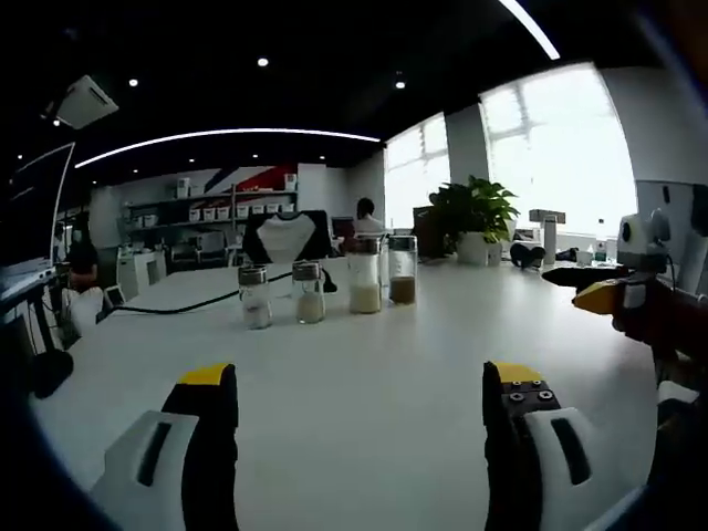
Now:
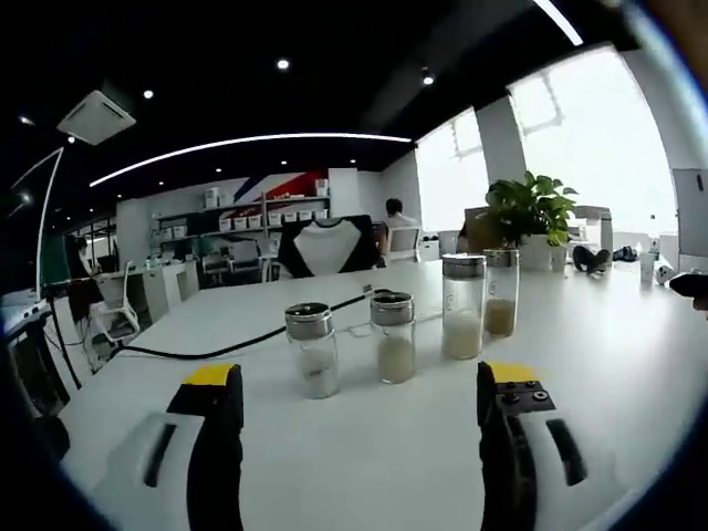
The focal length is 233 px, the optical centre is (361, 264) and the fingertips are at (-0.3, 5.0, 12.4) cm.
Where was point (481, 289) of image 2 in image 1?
[379, 263]
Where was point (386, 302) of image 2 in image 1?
[303, 266]
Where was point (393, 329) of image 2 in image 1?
[306, 284]
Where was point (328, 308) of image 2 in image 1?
[264, 266]
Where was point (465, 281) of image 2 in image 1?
[361, 255]
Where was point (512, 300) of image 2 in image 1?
[413, 275]
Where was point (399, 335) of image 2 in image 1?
[313, 292]
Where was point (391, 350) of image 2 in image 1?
[306, 301]
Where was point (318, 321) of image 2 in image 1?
[257, 272]
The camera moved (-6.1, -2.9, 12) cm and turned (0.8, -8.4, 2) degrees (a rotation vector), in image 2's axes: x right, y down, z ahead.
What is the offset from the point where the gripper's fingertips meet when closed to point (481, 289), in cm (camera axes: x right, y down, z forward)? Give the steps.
In image 1: (379, 263)
Lens distortion: too large to triangulate
Depth ≈ 23.6 cm
Right of the camera ≈ 13.5 cm
Down from the camera ≈ 2.8 cm
Offset = (right, down, depth) − fingertips = (13.5, 2.8, 23.6) − (-0.3, 5.0, 12.4) = (13.8, -2.2, 11.2) cm
Would closing now pinch that exact spot? no
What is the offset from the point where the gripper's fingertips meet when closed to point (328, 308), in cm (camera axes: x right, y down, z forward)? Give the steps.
In image 1: (264, 266)
Lens distortion: small
With the camera's turn undone = (264, 266) rotated by (-0.8, 8.4, -2) degrees = (302, 272)
Parallax in y = 272 − 308 = -36 px
Pixels from centre = 272 − 264 = 8 px
Depth = (focal length × move down − pixels from centre × move ahead) / parallax = (233 × (-2.9) − 8 × 12) / (-36) = (-675.7 − 96) / (-36) = -771.7 / (-36) = 21.4 cm
Right of the camera = (x − centre x) × depth / focal length = (328 − 361) × 21.4 / 233 = -3.0 cm
Down from the camera = (y − centre y) × depth / focal length = (308 − 264) × 21.4 / 233 = 4.0 cm
Offset = (right, down, depth) − fingertips = (-3.0, 4.0, 21.4) − (-0.3, 5.0, 12.4) = (-2.7, -1.0, 9.0) cm
Would closing now pinch that exact spot? no
